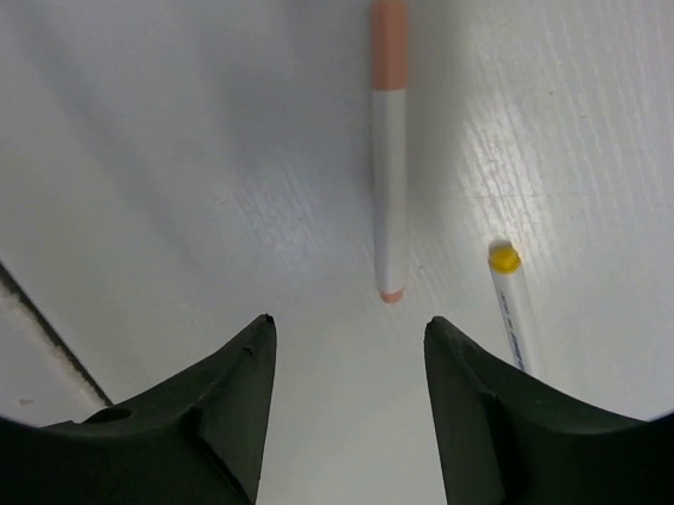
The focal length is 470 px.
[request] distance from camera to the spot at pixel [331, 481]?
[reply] 11.0 in
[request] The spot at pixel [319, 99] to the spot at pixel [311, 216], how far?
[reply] 2.0 in
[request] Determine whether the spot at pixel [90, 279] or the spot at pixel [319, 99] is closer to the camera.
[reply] The spot at pixel [319, 99]
